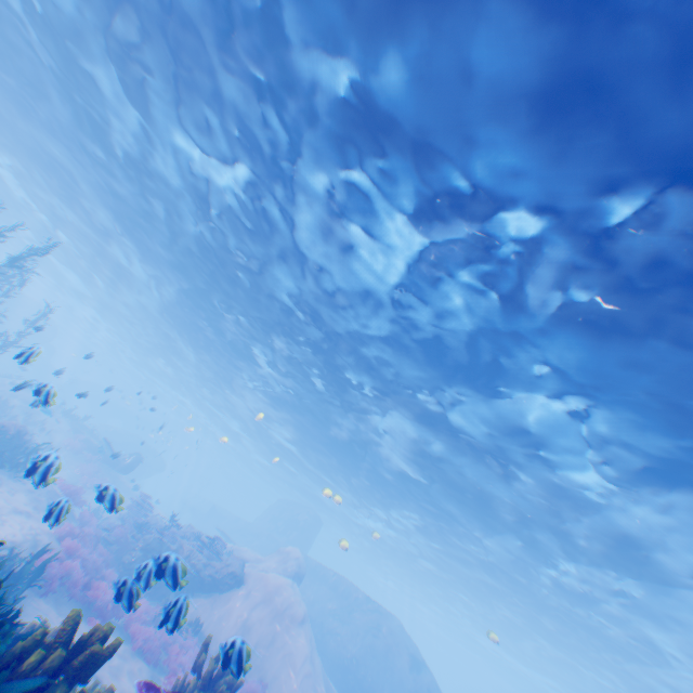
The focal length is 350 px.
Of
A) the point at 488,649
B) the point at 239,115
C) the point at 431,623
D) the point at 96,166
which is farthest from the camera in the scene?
the point at 431,623

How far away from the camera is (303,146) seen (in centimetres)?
1045

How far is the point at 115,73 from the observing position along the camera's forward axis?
12.8 m

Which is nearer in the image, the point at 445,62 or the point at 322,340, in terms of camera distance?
the point at 445,62

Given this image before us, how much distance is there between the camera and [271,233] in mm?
13977

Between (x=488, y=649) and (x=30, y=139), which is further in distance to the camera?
(x=488, y=649)

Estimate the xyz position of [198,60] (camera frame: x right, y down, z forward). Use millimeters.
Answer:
(-4452, -8627, 10438)

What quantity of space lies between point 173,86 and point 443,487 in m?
23.0

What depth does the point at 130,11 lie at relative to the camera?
418 inches

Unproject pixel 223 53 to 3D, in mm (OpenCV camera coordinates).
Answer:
(-3491, -8321, 9844)

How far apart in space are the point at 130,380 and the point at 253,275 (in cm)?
6047

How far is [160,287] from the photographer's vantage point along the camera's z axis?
24594 millimetres

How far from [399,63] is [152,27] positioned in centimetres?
840

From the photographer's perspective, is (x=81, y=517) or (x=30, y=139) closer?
(x=81, y=517)

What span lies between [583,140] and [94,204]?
995 inches

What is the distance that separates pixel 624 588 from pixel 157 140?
2989 cm

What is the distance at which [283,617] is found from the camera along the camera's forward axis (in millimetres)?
15711

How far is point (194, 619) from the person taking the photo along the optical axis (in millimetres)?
14766

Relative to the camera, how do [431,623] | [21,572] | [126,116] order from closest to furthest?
[21,572] < [126,116] < [431,623]

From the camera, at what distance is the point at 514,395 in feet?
41.2

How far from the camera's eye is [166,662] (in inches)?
463

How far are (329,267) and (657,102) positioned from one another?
966 cm

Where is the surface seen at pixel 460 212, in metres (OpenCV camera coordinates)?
(3.02, -3.54, 9.16)
